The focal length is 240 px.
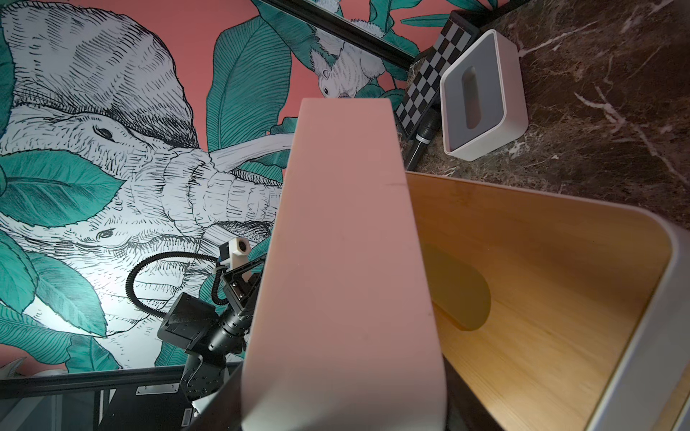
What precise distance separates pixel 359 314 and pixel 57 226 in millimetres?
808

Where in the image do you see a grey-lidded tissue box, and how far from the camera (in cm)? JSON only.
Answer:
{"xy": [492, 97], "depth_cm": 40.5}

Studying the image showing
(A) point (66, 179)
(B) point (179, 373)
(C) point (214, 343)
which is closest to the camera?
(C) point (214, 343)

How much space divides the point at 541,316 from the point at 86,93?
810 mm

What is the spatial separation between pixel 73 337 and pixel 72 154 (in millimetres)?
429

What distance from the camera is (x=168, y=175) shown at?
23.89 inches

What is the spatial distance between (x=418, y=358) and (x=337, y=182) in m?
0.067

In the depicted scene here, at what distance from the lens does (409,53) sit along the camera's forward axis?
73.2cm

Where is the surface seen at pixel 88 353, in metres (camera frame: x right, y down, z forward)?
(-0.665, 0.321, 0.632)

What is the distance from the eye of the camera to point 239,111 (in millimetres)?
636

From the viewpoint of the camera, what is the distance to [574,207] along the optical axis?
0.337 ft

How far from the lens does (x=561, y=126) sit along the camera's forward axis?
0.356 metres

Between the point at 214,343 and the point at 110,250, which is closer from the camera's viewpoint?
the point at 214,343

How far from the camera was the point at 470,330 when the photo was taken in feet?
0.457

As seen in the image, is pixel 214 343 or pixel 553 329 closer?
pixel 553 329

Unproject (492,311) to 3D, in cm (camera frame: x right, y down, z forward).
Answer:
(8.0, 4.4, 12.8)

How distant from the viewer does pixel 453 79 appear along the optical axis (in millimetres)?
489

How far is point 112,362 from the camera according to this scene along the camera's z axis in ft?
2.159
